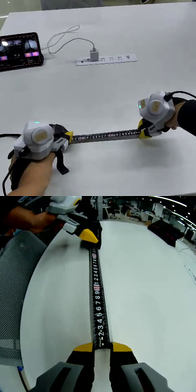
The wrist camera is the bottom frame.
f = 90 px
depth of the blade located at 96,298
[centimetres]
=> 14.0 cm
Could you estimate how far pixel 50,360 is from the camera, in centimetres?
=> 10.6 cm
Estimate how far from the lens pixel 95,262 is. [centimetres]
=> 18.6 cm
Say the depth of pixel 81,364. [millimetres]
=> 56 mm
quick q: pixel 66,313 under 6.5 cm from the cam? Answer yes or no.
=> no
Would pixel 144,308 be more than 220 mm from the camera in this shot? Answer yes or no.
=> no
